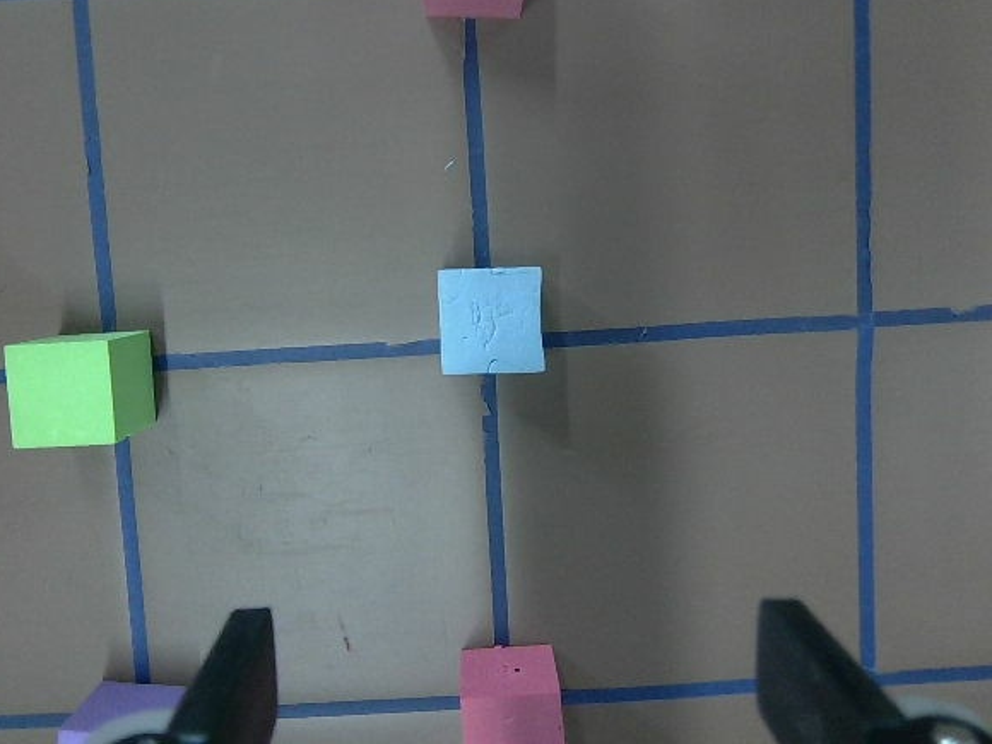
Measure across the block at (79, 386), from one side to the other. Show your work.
True span: about 6.1 cm
Edge pixels: (77, 336), (83, 443)
Span in pixels = sqrt((83 - 77)^2 + (443 - 336)^2) = 107 px
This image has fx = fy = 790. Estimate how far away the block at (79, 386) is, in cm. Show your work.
Depth = focal length * true span / span in pixels = 790 * 6.1 / 107 = 45.0 cm
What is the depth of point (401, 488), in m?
0.513
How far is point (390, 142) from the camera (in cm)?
49.5
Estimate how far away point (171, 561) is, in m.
0.519
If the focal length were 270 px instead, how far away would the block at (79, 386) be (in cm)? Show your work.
Depth = focal length * true span / span in pixels = 270 * 6.1 / 107 = 15.4 cm
